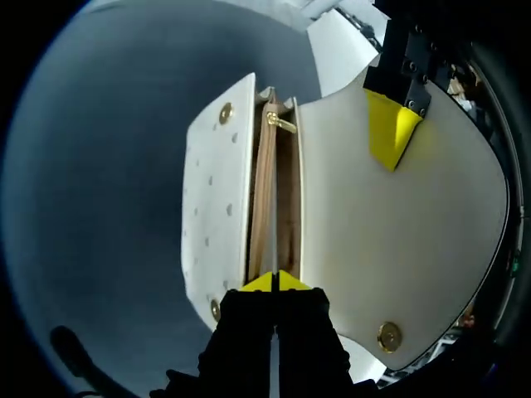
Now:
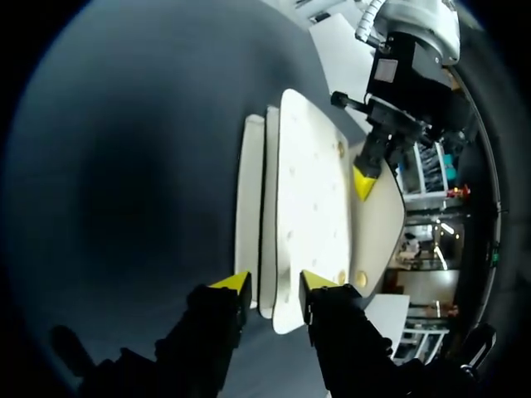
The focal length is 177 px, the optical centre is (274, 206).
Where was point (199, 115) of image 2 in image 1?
[176, 144]
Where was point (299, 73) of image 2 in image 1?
[282, 81]
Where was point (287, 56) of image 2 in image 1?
[270, 67]
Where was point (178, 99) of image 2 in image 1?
[160, 133]
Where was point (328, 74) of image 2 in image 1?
[322, 75]
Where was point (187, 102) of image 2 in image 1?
[166, 135]
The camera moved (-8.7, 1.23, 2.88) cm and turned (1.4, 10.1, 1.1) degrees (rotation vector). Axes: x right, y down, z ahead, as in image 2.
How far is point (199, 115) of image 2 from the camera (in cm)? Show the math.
In image 1: (176, 144)
Lens distortion: too large to triangulate
Depth by eye: about 13.5 cm
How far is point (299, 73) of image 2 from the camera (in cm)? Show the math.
In image 1: (282, 81)
Lens distortion: too large to triangulate
Depth by eye: about 26.3 cm
